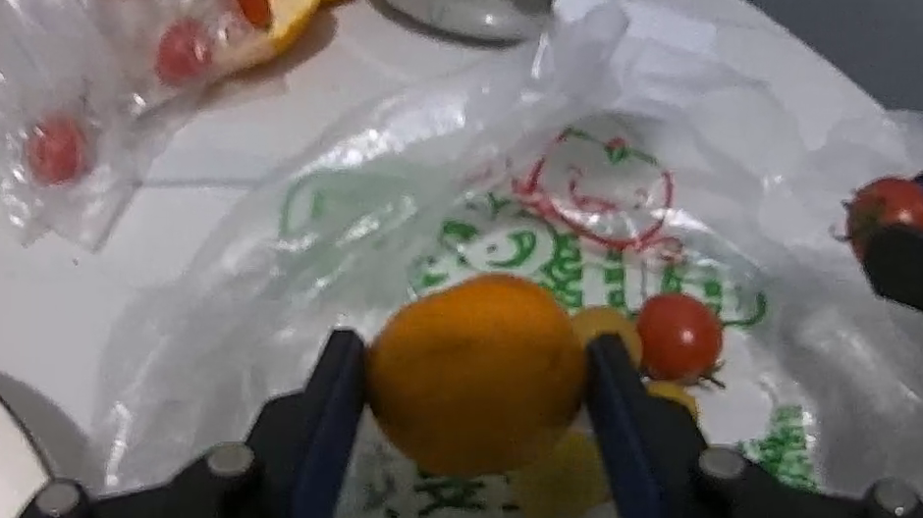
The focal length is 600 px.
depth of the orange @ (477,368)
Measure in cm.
about 10.5 cm

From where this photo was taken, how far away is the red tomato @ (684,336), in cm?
about 16.2 cm

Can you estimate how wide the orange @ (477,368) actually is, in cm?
about 4.2 cm

